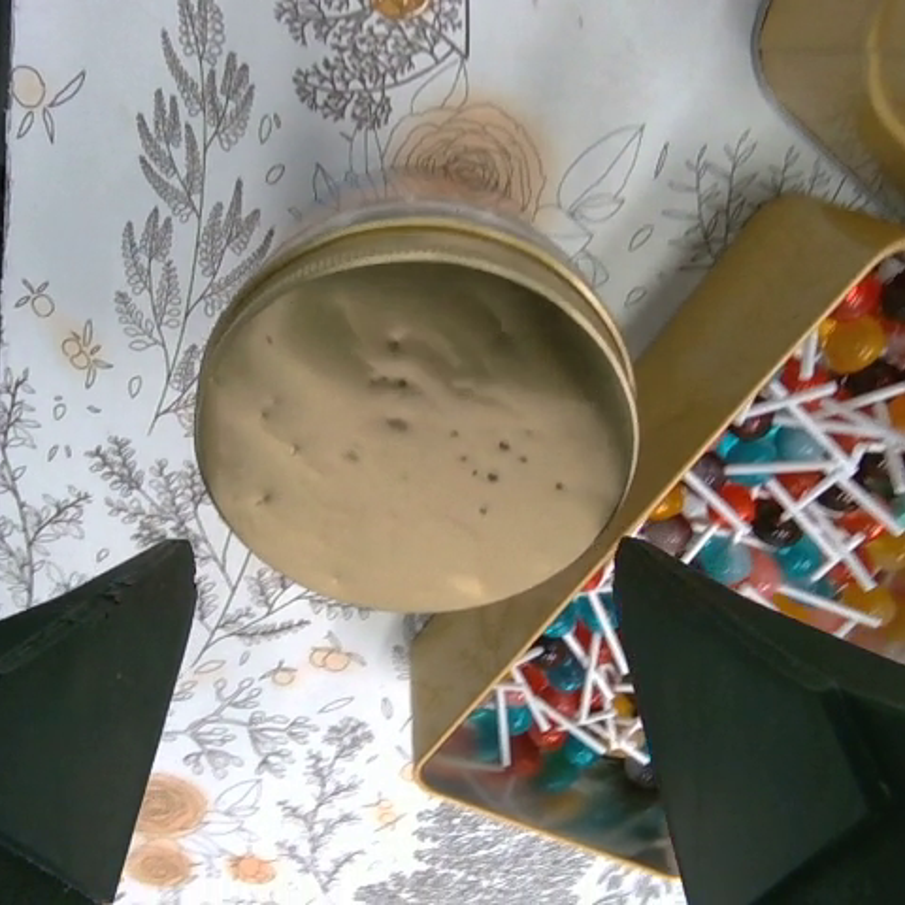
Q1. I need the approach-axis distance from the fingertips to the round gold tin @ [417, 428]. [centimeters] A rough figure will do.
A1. approximately 1 centimeter

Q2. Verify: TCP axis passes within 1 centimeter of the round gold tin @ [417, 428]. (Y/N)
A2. N

